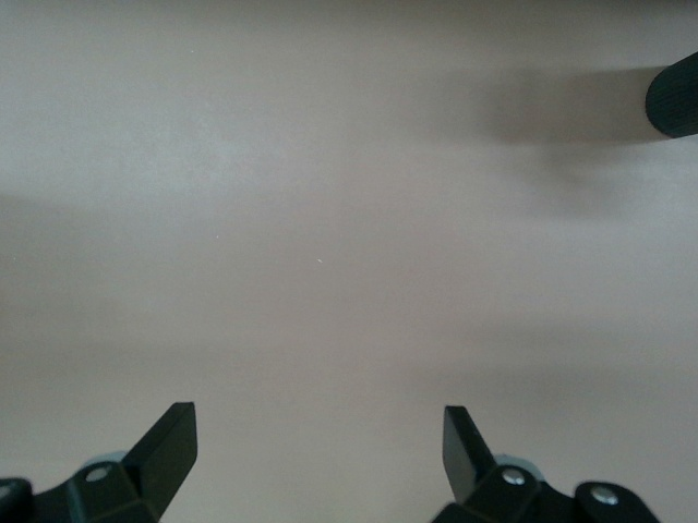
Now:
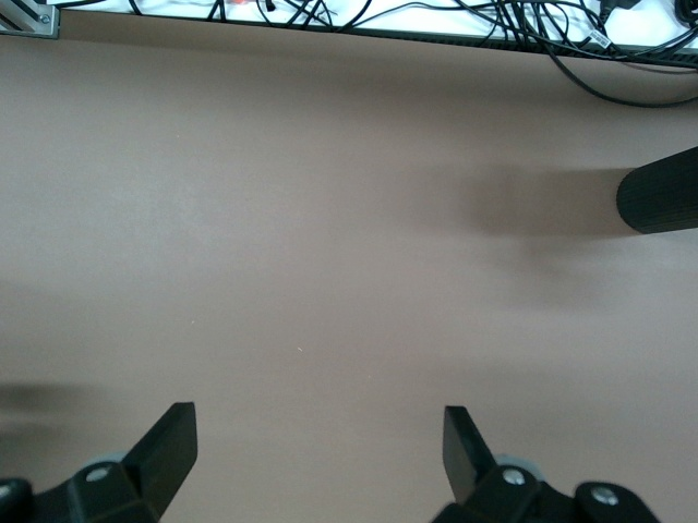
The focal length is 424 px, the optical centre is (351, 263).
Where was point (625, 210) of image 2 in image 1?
[653, 113]
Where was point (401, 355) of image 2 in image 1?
[419, 265]
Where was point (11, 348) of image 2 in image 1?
[54, 264]
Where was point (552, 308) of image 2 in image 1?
[571, 217]
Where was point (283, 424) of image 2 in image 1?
[307, 331]
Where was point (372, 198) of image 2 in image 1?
[389, 109]
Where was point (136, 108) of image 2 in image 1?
[149, 22]
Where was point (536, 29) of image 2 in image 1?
out of view
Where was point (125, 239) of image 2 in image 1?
[149, 157]
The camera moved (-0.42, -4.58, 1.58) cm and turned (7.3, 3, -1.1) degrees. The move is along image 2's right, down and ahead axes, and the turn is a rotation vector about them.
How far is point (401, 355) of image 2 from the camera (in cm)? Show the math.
In image 1: (419, 265)
Lens distortion: small
Without the rotation = (419, 265) rotated by (-7.3, -3, 1.1) degrees = (396, 320)
Disparity in y = 320 - 355 = -35 px
Pixels from centre = 320 - 263 = 57 px
Depth = (focal length × move down - pixels from centre × move ahead) / disparity = (424 × (-4.58) - 57 × 1.58) / (-35) = (-1941.92 - 90.06) / (-35) = -2031.98 / (-35) = 58.1 cm
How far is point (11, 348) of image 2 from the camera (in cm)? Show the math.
In image 1: (54, 264)
Lens distortion: small
Without the rotation = (54, 264) rotated by (-7.3, -3, 1.1) degrees = (17, 313)
Disparity in y = 313 - 348 = -35 px
Pixels from centre = 313 - 263 = 50 px
Depth = (focal length × move down - pixels from centre × move ahead) / disparity = (424 × (-4.58) - 50 × 1.58) / (-35) = (-1941.92 - 79) / (-35) = -2020.92 / (-35) = 57.7 cm
